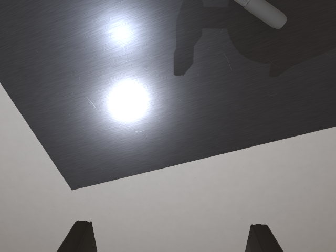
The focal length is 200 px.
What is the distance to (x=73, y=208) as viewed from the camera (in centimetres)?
150.9

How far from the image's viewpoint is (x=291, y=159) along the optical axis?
4.155 feet

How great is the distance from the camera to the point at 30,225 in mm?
1603

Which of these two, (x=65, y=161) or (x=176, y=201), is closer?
(x=65, y=161)

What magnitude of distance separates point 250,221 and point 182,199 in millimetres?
552

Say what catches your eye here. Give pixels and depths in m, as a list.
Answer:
- plug (264,12): 0.192 m

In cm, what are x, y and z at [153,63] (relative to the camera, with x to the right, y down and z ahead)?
(-1.6, -7.0, 22.8)

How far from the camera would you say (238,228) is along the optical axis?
5.071 feet

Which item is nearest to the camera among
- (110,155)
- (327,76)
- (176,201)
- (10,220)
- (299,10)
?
(299,10)

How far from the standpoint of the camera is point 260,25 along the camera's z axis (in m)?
0.21

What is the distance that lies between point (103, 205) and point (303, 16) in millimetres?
1582

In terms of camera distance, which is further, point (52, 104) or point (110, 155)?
point (110, 155)

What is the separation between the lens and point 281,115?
0.819ft

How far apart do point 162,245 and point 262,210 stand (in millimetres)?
834

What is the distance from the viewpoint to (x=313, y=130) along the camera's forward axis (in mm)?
257

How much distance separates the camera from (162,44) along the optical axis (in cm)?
21.9

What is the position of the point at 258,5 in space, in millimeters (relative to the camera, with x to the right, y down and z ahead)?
(84, -112, 189)

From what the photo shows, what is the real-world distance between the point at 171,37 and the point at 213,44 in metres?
0.05
